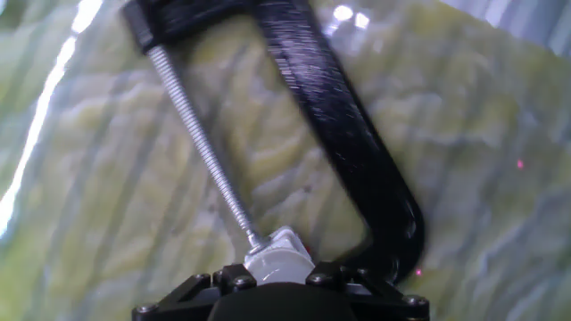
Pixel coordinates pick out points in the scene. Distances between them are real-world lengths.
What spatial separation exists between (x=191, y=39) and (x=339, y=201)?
183 mm

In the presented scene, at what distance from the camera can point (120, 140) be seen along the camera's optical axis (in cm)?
33.6

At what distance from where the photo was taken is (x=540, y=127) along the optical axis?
0.339 m

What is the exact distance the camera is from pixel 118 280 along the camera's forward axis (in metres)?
0.336

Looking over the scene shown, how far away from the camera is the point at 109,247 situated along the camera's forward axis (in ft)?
1.102

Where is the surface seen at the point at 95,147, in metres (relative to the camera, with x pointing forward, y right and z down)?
(0.336, -0.160, -0.008)

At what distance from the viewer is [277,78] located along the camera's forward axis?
33.7cm

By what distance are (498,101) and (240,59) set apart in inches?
8.60

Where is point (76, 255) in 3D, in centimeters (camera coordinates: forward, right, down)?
(33.6, -17.6, 8.2)

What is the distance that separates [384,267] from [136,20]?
273 millimetres

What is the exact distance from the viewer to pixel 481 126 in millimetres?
339

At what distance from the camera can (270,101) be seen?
1.107ft

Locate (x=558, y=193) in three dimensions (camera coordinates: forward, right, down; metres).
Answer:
(0.340, 0.227, 0.031)

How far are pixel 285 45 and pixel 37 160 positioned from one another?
0.737 feet

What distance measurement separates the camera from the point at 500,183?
1.112ft

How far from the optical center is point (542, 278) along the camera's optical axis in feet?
1.114

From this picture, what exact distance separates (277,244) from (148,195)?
0.419 ft

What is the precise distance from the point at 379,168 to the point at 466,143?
0.079 metres
